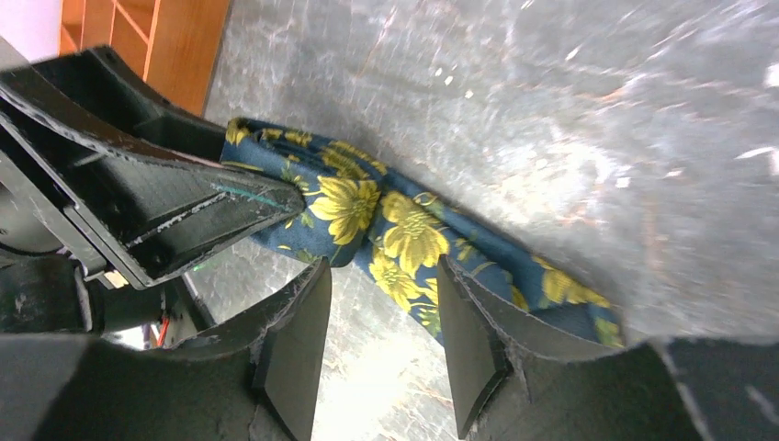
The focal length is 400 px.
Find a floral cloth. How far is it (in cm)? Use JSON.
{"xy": [374, 220], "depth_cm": 20.9}
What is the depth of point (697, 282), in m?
0.134
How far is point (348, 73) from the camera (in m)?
0.232
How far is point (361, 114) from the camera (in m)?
0.228
